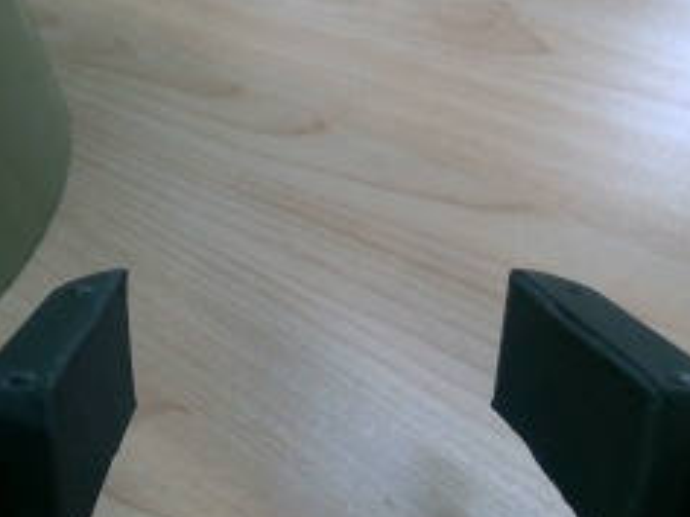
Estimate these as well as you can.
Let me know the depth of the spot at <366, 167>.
19.1 cm
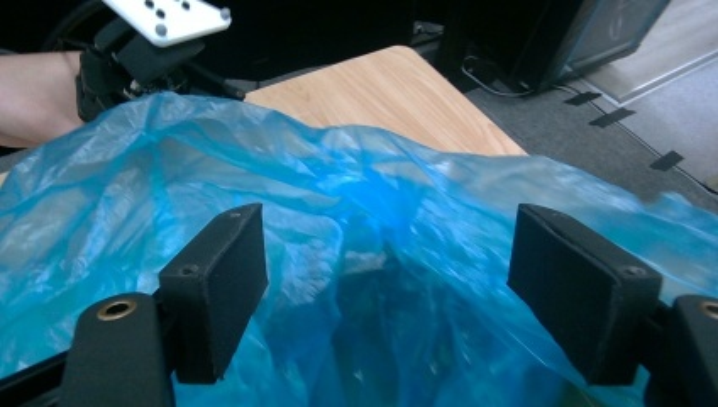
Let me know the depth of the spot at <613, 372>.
7.0 cm
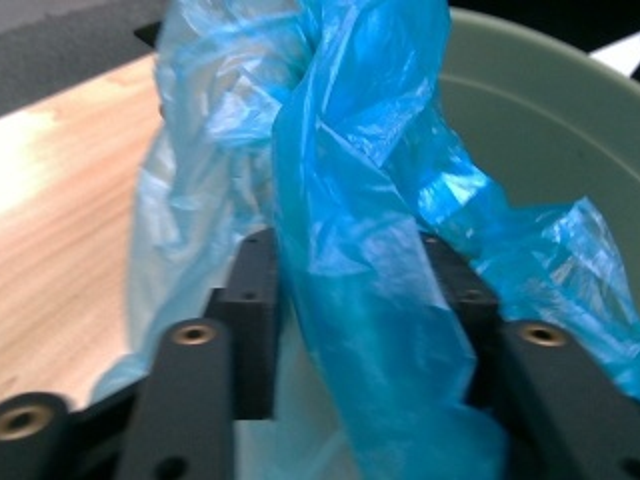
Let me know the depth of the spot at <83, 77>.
135.1 cm
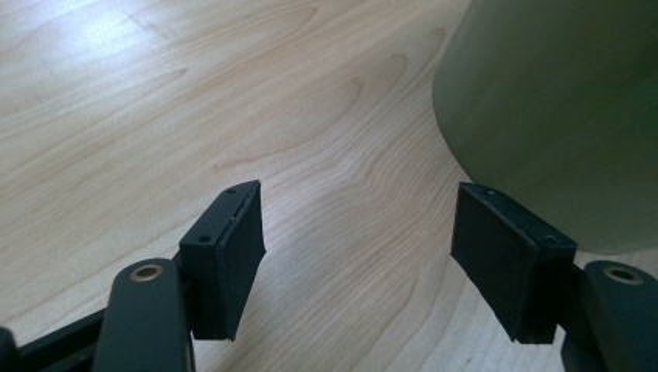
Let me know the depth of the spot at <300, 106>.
17.7 cm
